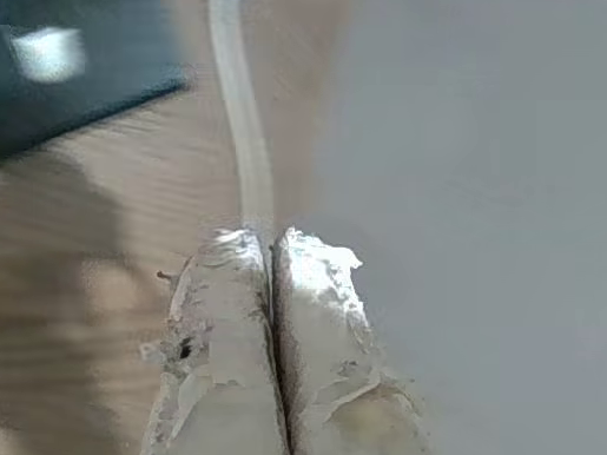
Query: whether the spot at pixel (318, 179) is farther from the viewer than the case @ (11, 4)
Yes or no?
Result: Yes.
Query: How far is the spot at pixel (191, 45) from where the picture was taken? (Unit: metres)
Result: I'd say 0.634 metres.
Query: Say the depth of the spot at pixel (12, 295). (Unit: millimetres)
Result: It's roughly 600 millimetres from the lens.
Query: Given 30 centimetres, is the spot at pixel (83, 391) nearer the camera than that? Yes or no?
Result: No.
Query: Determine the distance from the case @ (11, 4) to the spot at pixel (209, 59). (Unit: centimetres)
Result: Close to 24.2 centimetres.
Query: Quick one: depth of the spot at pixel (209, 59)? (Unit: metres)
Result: Roughly 0.649 metres.
